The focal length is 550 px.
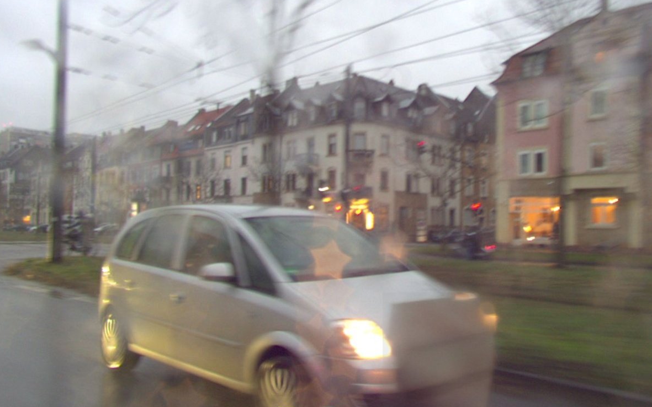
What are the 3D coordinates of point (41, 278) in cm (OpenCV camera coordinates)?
(-694, 180, 1404)

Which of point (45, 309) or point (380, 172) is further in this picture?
point (380, 172)

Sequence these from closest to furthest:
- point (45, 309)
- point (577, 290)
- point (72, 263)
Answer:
point (45, 309) < point (577, 290) < point (72, 263)

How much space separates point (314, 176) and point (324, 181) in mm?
1223

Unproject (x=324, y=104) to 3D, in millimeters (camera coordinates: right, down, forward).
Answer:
(-78, -10343, 59581)

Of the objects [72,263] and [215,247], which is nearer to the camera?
[215,247]

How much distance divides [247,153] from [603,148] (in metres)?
41.9

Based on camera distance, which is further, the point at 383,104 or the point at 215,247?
the point at 383,104

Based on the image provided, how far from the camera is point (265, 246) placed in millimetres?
5590

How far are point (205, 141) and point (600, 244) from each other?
2060 inches

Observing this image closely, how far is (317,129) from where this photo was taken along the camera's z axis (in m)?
56.8

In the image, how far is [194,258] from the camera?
4508mm

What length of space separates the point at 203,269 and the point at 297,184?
55.2 metres

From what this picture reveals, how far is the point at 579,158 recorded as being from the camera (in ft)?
117

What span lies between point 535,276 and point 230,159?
57.7 m

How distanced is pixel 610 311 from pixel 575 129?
3088 centimetres

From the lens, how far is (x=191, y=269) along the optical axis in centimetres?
441

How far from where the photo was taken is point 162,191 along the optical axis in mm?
81480

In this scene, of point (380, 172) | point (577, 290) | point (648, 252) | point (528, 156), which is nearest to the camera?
point (577, 290)

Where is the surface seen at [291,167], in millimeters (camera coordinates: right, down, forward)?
(-3676, -3831, 60459)

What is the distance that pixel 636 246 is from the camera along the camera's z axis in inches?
1320

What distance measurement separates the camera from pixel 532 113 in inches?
1557

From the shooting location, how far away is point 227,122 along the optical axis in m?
75.1
